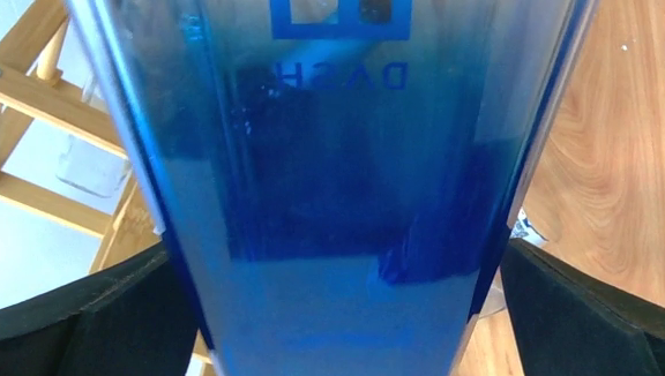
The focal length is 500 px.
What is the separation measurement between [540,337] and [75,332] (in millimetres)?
94

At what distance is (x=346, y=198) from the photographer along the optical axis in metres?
0.09

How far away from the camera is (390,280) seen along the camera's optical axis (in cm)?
10.2

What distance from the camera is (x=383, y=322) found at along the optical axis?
0.362 ft

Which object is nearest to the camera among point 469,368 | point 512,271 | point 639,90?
point 512,271

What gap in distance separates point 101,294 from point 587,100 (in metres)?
0.28

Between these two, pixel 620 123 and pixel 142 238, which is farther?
pixel 142 238

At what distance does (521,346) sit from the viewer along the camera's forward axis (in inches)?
4.94

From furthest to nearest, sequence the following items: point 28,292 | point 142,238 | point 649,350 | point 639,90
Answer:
point 28,292 > point 142,238 > point 639,90 > point 649,350

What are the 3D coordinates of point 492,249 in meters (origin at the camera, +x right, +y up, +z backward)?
(0.032, -0.012, -0.099)

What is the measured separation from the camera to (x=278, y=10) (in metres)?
0.07

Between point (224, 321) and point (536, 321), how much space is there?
71mm

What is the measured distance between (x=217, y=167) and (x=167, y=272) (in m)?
0.04

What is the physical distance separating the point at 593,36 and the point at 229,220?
0.27 m

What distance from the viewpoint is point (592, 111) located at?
0.947 ft

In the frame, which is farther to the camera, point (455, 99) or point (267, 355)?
point (267, 355)

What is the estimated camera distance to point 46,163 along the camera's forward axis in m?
0.59

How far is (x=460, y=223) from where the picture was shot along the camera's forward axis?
0.09 metres

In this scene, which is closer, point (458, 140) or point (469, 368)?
point (458, 140)

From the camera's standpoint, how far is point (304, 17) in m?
0.07

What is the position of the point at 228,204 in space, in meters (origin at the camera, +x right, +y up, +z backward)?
(-0.018, -0.003, -0.088)

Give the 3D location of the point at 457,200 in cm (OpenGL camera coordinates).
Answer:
(2.3, -0.2, -8.9)
